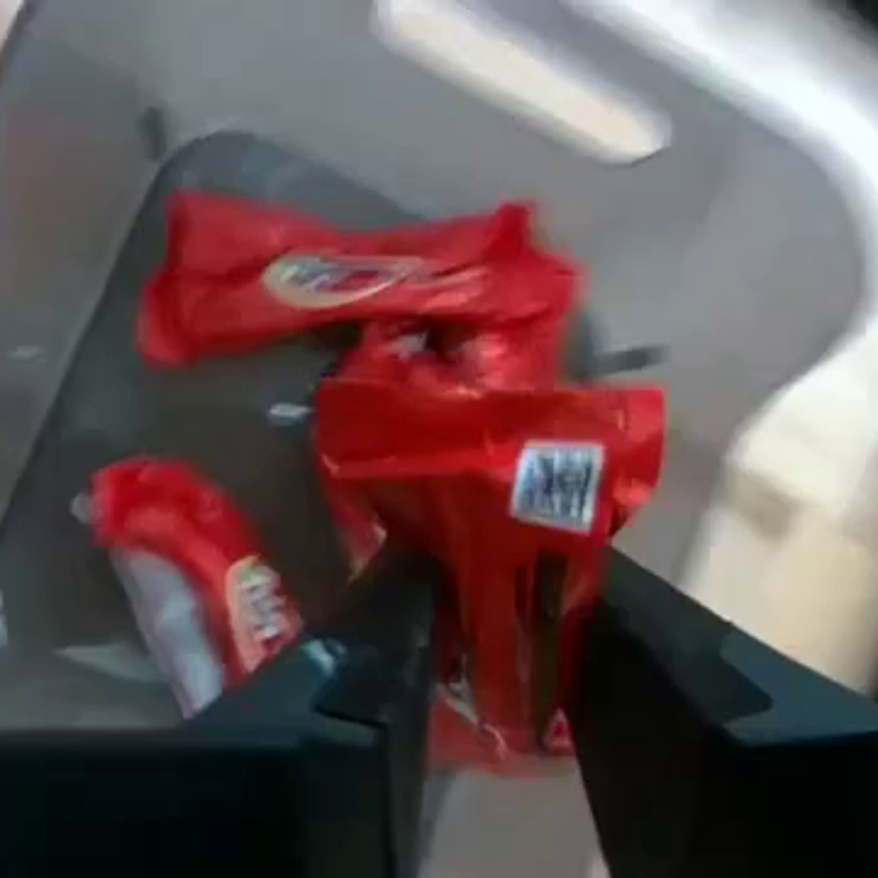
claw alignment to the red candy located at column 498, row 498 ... Left: 0.3cm; up: 2.0cm
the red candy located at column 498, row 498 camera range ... 8.4cm
